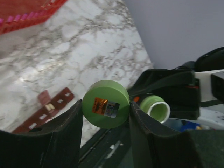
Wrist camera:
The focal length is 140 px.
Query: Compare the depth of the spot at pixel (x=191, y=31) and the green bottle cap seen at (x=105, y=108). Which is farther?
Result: The spot at pixel (x=191, y=31).
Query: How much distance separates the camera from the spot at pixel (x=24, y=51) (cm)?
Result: 35.3 cm.
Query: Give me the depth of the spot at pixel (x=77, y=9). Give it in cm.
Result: 48.4 cm.
